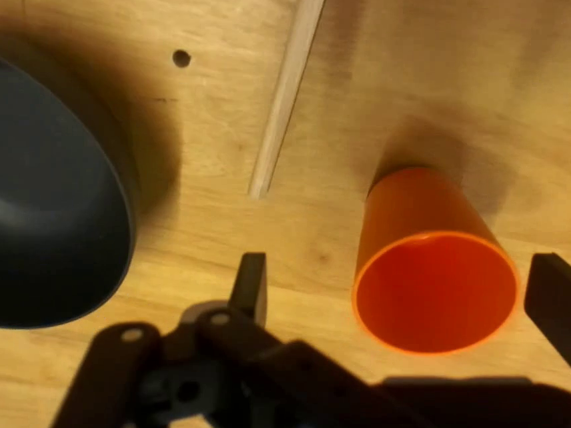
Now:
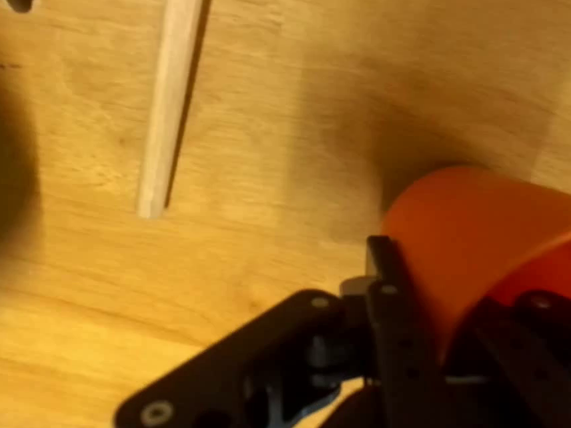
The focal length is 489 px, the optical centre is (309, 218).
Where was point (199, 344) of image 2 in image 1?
[281, 286]
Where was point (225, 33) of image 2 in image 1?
[314, 79]
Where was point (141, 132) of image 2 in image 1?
[253, 141]
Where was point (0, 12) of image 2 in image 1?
[167, 67]
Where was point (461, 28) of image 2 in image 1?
[469, 74]
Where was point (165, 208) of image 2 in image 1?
[267, 191]
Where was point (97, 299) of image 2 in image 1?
[211, 254]
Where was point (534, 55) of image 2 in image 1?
[516, 91]
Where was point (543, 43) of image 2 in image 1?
[522, 83]
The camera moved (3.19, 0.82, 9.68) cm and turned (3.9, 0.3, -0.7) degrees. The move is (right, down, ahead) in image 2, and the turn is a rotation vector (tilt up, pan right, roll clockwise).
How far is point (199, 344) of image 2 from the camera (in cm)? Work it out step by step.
Same point in image 1: (281, 286)
Lens distortion: small
With the camera's turn undone = (281, 286) rotated by (-3.9, -0.3, 0.7) degrees = (277, 320)
Parallax in x = 277 − 199 = 78 px
Pixels from centre = 277 − 309 = -32 px
Depth = (focal length × move right − pixels from centre × move ahead) ÷ parallax = (489 × 3.19 − (-32) × 9.68) ÷ 78 = (1559.91 − (-309.76)) ÷ 78 = 1869.67 ÷ 78 = 24.0 cm
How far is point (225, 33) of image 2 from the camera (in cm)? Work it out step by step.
Same point in image 1: (314, 79)
Lens distortion: small
With the camera's turn undone = (314, 79) rotated by (-3.9, -0.3, 0.7) degrees = (313, 114)
Parallax in x = 313 − 225 = 88 px
Pixels from centre = 313 − 309 = 4 px
Depth = (focal length × move right − pixels from centre × move ahead) ÷ parallax = (489 × 3.19 − 4 × 9.68) ÷ 88 = (1559.91 − 38.72) ÷ 88 = 1521.19 ÷ 88 = 17.3 cm
